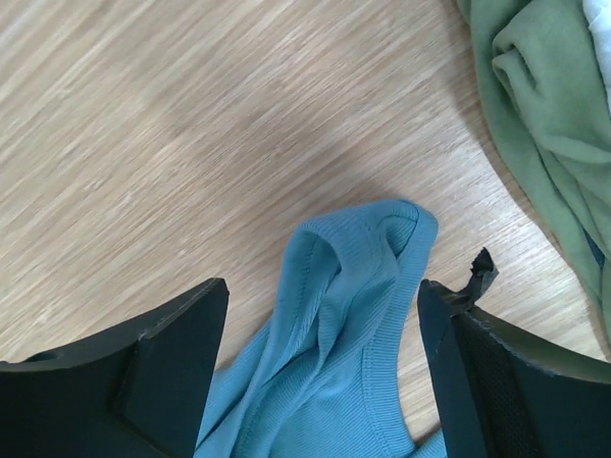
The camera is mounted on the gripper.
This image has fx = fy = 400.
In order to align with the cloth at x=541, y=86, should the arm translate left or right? right
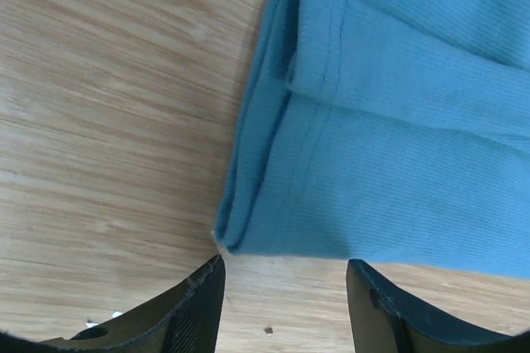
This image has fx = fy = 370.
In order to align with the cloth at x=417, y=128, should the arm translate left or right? right
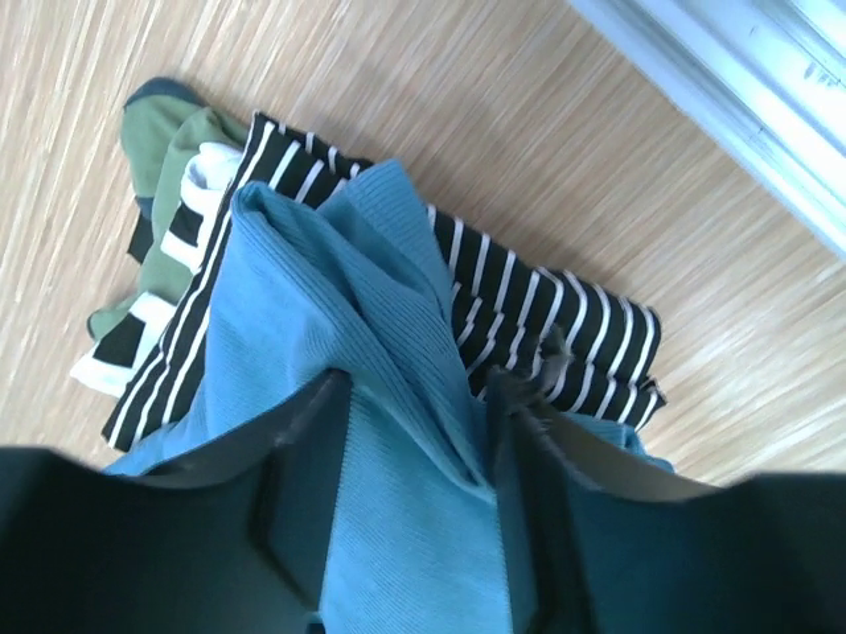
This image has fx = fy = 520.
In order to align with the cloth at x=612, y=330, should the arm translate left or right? right
